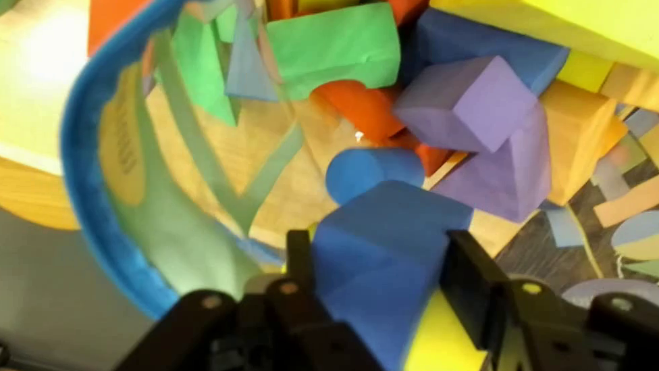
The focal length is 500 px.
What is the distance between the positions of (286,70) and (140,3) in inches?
3.60

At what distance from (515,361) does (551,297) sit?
0.027m

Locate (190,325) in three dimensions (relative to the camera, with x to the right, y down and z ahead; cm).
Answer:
(-3.0, 3.0, 10.3)

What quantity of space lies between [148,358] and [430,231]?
10.3cm

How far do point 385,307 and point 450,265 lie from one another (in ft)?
0.098

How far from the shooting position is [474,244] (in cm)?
15.6

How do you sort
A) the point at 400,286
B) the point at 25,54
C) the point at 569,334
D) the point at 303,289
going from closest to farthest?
1. the point at 569,334
2. the point at 303,289
3. the point at 400,286
4. the point at 25,54

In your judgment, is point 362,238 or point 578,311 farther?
point 362,238

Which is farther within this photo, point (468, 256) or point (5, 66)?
point (5, 66)

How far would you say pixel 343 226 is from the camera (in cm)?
15.9

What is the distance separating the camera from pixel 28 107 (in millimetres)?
405

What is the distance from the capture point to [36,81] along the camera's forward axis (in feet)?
1.287

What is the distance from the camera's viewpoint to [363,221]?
0.546 feet

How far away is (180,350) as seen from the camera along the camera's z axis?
9.5cm

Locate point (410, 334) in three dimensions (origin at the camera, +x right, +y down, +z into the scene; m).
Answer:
(0.024, 0.044, 0.147)

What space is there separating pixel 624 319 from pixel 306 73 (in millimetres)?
223

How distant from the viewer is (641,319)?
0.115m

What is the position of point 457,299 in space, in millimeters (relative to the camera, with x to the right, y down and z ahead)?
(40, 36, 159)

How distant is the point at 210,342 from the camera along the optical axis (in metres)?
0.103

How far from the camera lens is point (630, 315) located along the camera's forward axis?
11.6cm

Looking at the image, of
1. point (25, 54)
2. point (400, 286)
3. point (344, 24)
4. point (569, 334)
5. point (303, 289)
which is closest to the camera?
point (569, 334)

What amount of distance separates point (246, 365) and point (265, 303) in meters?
0.015

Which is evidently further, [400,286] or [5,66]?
[5,66]
